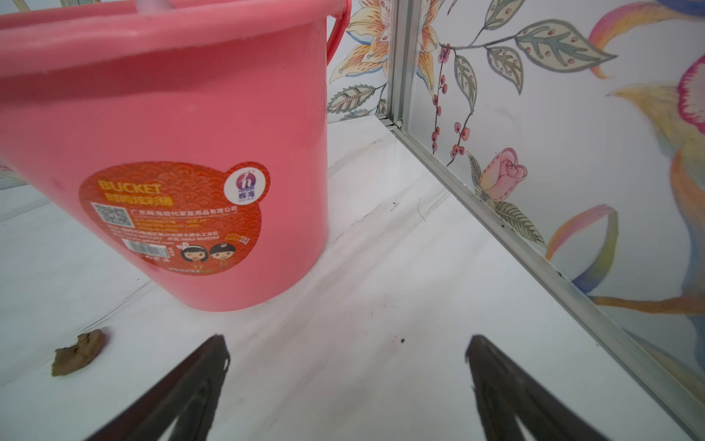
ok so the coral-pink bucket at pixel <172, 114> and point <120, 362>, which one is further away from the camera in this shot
point <120, 362>
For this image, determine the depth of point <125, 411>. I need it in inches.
approx. 2.4 inches
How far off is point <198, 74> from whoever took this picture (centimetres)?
approx. 9.0 centimetres
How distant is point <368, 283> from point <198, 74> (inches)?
approx. 7.0 inches
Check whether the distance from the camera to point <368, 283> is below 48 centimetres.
yes
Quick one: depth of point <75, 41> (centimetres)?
approx. 7.2 centimetres
